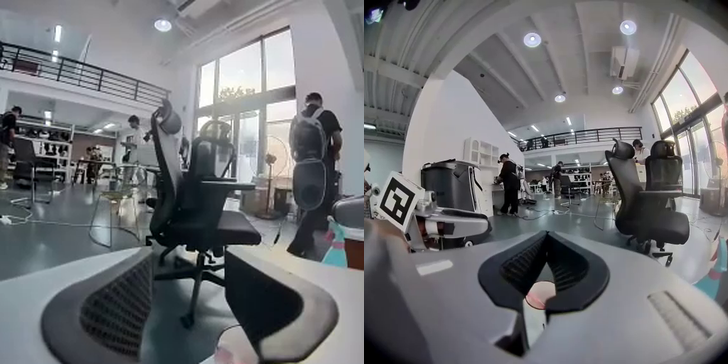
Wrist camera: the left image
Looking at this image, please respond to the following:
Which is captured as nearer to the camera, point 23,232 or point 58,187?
point 23,232

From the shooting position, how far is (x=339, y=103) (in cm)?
263.7

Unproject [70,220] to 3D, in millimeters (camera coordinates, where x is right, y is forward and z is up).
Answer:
(-1321, 2113, -479)

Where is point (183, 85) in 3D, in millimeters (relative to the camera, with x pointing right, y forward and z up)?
(36, 5910, 3231)

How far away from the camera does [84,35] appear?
186.28 inches

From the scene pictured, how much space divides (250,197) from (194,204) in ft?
8.800

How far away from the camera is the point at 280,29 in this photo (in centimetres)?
349.7

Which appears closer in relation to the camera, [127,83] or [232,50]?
[232,50]

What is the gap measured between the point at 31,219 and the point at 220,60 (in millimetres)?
6063

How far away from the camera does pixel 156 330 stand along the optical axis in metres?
0.770

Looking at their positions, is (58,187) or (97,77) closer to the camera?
(58,187)

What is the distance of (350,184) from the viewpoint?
2613mm

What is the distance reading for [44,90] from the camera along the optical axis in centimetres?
388.3

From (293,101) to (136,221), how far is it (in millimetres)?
3990

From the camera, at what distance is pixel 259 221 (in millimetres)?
2989

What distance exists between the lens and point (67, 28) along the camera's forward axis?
4.313 meters

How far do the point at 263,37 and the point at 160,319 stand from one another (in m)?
5.837

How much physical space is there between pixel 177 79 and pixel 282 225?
224.04 inches

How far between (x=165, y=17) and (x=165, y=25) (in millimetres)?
803

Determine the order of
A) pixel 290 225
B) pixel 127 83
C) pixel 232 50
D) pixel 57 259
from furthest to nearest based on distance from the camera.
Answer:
pixel 127 83 → pixel 232 50 → pixel 290 225 → pixel 57 259

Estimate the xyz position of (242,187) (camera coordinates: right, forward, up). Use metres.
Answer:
(0.260, 0.800, -0.025)

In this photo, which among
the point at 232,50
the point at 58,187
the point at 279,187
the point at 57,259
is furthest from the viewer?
the point at 232,50

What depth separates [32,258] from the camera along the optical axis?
1169 millimetres
